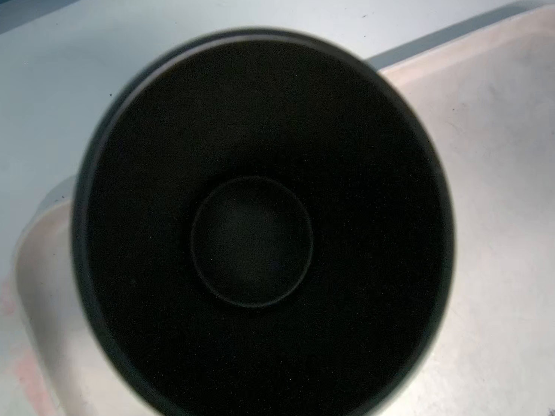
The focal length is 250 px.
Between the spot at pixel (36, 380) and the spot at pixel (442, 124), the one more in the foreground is the spot at pixel (36, 380).
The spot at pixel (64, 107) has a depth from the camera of 0.142 m.
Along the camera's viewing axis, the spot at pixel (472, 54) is 0.183 m out.
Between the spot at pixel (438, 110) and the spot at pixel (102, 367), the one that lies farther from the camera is the spot at pixel (438, 110).
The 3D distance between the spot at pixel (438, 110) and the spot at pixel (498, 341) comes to 0.145 m.
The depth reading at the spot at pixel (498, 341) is 0.164 m.
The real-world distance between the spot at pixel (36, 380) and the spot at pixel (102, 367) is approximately 0.034 m.
